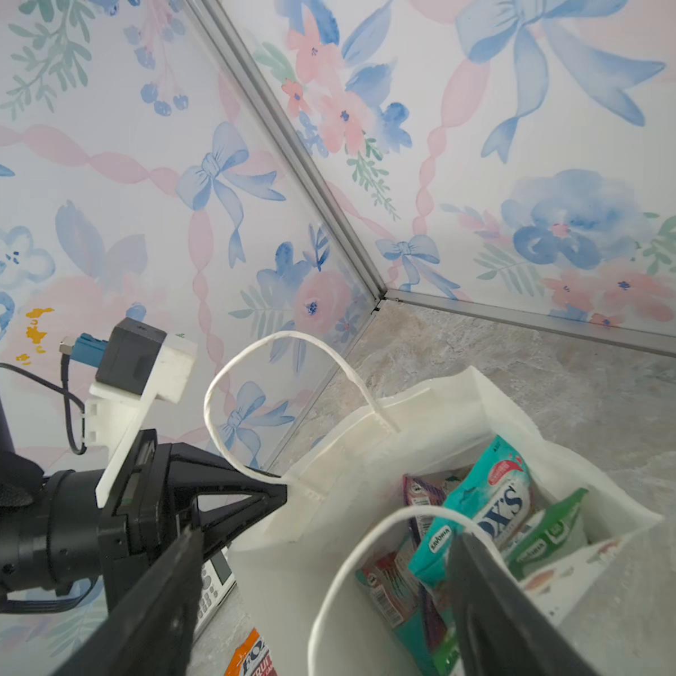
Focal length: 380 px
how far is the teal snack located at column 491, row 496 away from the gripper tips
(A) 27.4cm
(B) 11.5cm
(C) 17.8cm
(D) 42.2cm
(A)
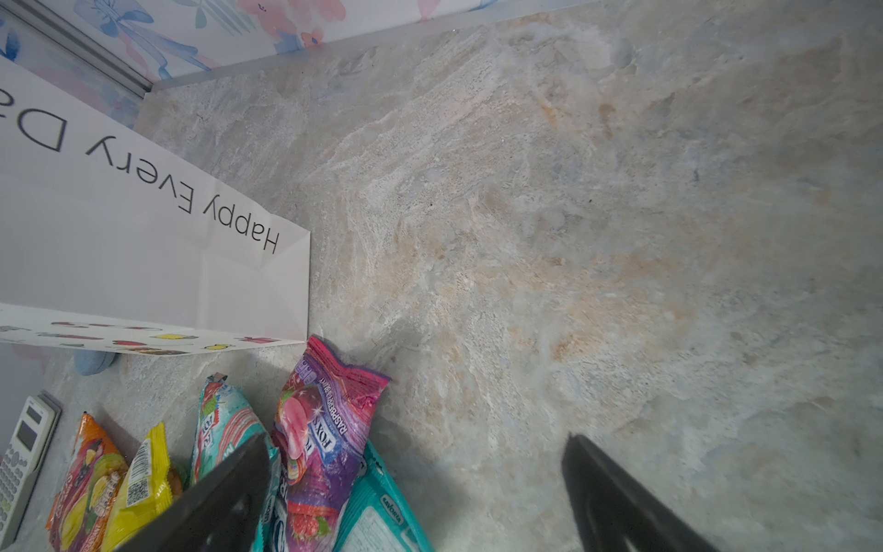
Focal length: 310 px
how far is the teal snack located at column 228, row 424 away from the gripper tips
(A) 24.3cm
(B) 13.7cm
(A)
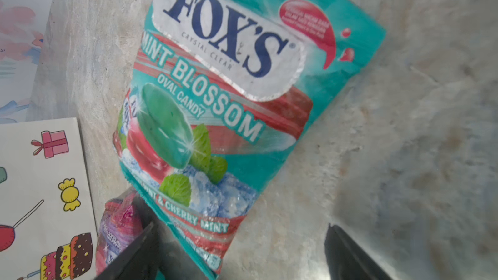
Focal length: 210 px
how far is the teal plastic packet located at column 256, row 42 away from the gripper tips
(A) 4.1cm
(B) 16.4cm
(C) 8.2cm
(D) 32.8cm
(C)
